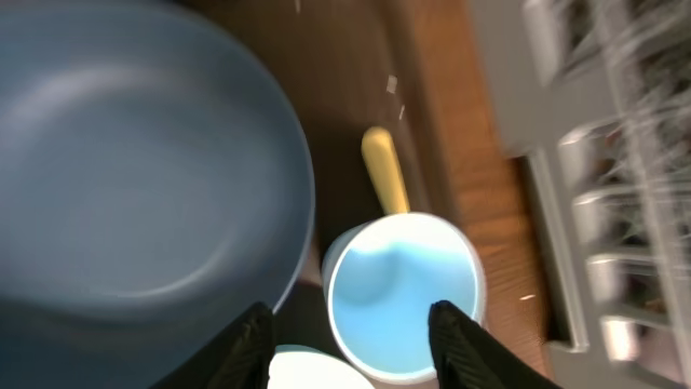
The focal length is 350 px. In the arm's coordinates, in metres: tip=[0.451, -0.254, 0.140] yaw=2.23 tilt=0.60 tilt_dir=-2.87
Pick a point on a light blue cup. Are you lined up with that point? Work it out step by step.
Light blue cup: pixel (402, 264)
Where the gripper would land, going straight down: (301, 273)
Error right in the picture: about 0.058 m
Error up in the picture: about 0.004 m
Picture right, in the arm's axes = (cos(yaw), sin(yaw)) = (cos(2.23), sin(2.23)) = (-0.612, 0.790)
Picture up, in the arm's axes = (-sin(yaw), cos(yaw)) = (-0.790, -0.612)
Move = error right * picture right + error up * picture up = 0.058 * (-0.612, 0.790) + 0.004 * (-0.790, -0.612) = (-0.039, 0.043) m
New position = tip + move = (0.451, -0.254) + (-0.039, 0.043) = (0.412, -0.211) m
Distance to move = sqrt((-0.039)^2 + 0.043^2) = 0.058 m
Lined up (within 0.02 m)? 0.058 >= 0.02, so no
